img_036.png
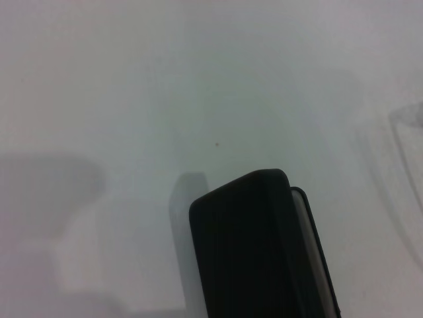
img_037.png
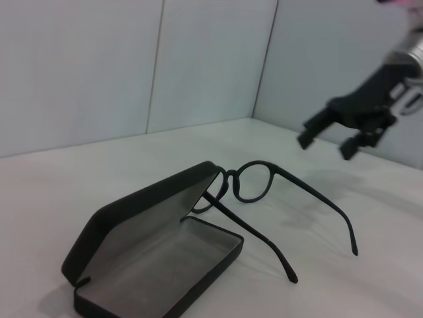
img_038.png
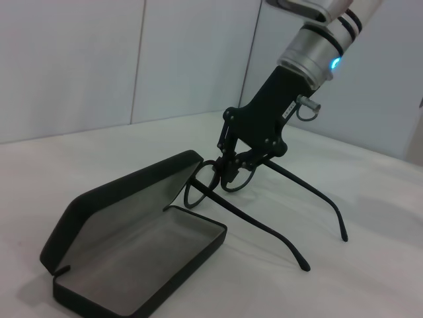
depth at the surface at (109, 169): 19.8 in
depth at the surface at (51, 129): 22.0 in
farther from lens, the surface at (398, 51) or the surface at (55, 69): the surface at (398, 51)
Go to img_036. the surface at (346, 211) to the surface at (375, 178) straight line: 1.4 in
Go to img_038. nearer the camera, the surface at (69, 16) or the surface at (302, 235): the surface at (302, 235)
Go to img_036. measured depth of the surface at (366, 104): 12.2 in
